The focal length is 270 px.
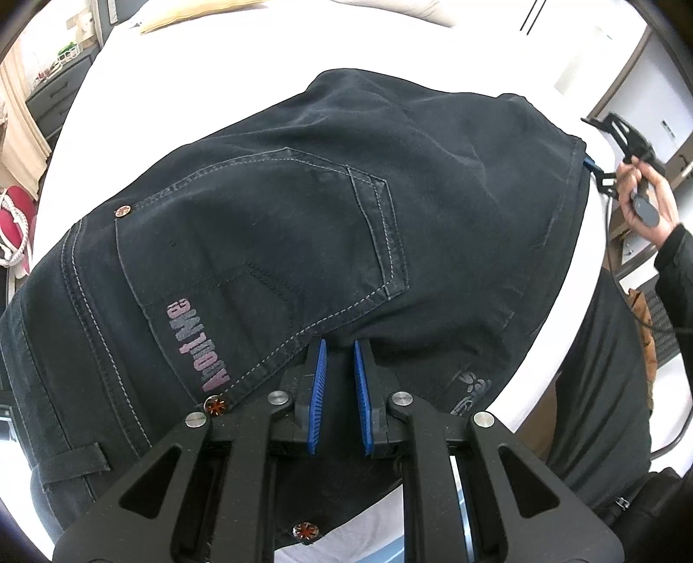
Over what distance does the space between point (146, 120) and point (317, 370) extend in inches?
12.14

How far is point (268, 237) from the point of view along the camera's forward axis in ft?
0.438

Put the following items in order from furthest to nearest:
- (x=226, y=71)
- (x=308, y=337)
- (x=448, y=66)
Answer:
(x=448, y=66) → (x=226, y=71) → (x=308, y=337)

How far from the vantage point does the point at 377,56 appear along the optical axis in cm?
32.6

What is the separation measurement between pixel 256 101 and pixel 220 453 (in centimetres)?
28.8

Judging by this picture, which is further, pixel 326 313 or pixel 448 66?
pixel 448 66

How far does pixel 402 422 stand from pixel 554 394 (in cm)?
19.0

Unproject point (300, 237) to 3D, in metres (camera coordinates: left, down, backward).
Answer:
(0.018, -0.023, -0.138)

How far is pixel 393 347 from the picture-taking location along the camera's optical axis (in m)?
0.138

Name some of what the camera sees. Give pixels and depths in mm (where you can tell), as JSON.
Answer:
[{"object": "white bed", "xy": [207, 86], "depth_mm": 231}, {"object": "grey dresser", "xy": [56, 96]}]

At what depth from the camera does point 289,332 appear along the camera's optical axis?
0.124 metres

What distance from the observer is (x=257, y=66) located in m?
0.261

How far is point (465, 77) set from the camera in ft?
1.220

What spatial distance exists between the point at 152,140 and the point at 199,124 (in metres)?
0.051

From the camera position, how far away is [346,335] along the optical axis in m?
0.134

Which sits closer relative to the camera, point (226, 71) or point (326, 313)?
point (326, 313)

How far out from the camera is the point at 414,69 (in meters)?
0.327

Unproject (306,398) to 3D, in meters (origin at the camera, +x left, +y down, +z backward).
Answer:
(0.010, 0.038, -0.081)
